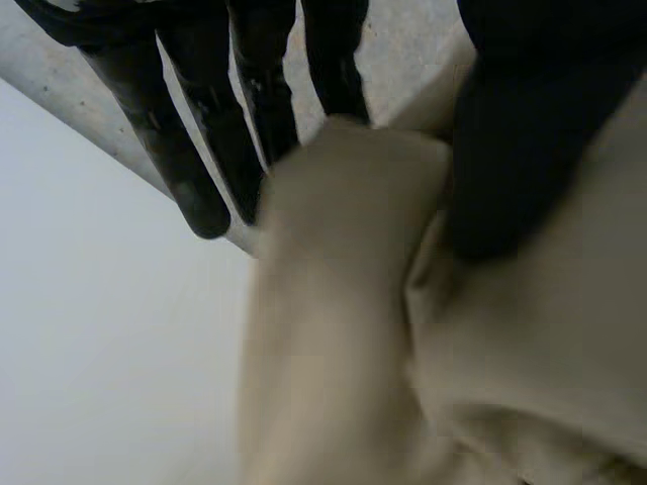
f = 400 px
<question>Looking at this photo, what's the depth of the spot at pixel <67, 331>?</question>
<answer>roughly 53.7 centimetres</answer>
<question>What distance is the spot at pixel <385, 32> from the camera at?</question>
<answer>roughly 47.0 centimetres</answer>
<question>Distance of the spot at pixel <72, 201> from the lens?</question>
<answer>roughly 53.0 centimetres</answer>
